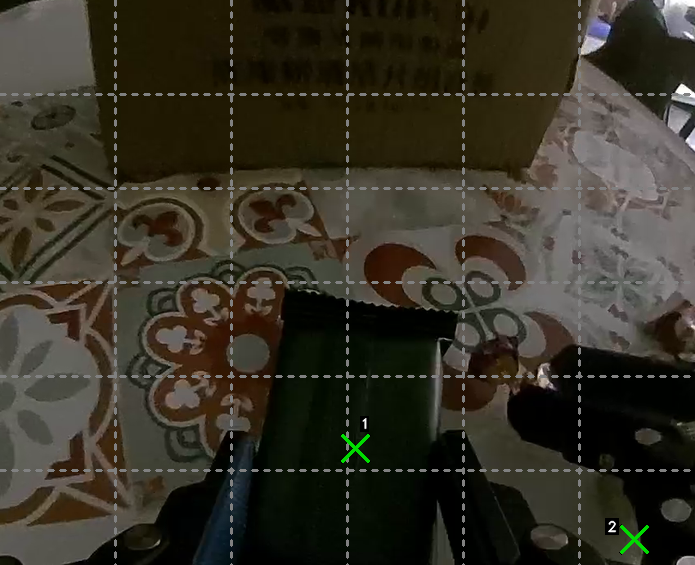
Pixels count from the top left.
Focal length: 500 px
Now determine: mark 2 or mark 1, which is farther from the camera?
mark 2
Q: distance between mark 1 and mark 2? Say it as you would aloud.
eleven centimetres
